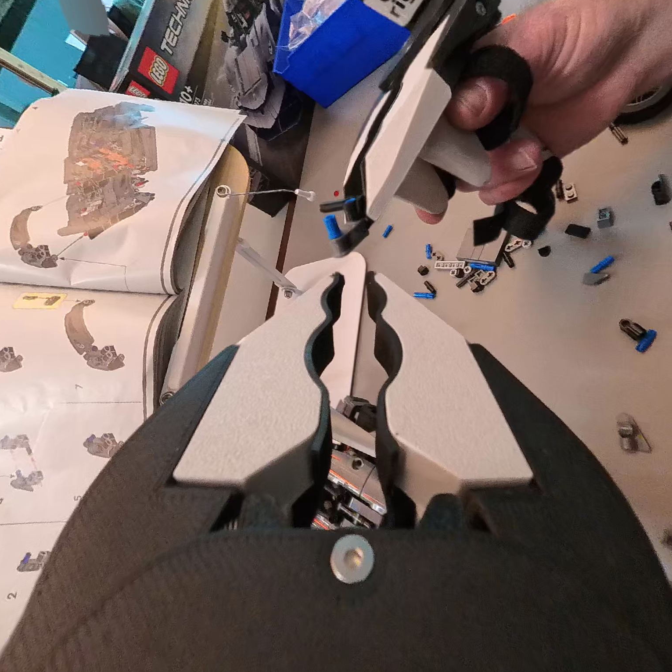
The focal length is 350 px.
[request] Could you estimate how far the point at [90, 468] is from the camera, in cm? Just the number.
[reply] 27.8
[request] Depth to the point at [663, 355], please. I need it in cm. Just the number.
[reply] 21.7
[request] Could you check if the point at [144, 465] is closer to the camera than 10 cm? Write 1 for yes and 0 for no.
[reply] 1
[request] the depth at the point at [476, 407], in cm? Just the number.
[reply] 7.6
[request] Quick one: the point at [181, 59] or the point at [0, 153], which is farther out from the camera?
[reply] point at [181, 59]
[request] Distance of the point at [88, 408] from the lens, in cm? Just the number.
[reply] 27.7
